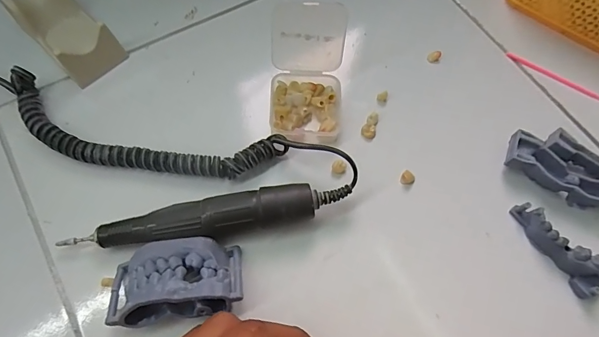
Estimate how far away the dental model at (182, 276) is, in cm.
24.0
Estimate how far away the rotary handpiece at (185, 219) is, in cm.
25.6
